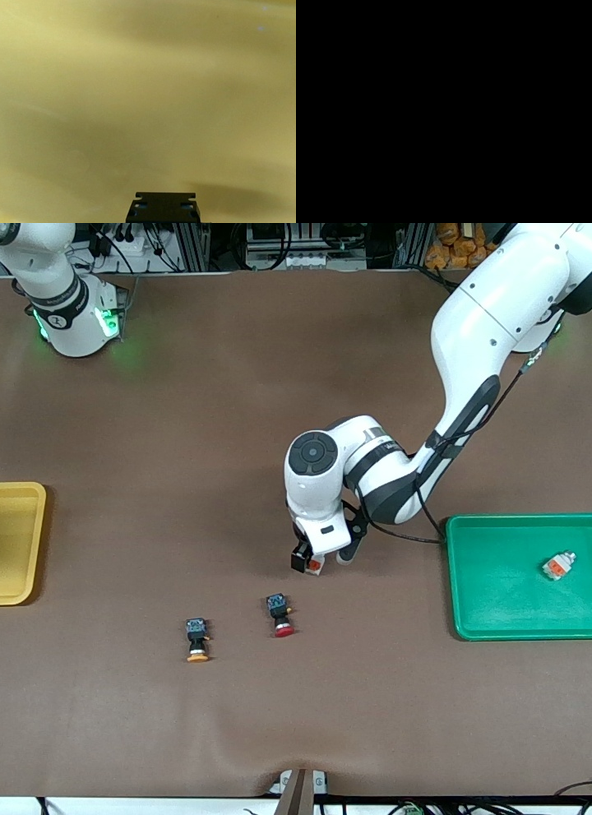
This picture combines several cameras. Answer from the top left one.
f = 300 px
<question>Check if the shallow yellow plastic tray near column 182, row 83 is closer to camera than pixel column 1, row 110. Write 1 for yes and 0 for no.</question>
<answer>1</answer>
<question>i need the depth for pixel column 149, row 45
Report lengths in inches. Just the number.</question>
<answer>6</answer>
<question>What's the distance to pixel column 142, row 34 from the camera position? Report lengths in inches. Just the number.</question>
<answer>6</answer>
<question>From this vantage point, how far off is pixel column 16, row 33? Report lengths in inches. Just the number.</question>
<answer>7</answer>
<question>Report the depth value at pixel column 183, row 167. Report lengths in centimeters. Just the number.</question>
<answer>17</answer>
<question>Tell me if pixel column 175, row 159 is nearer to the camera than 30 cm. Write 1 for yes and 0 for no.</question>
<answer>1</answer>
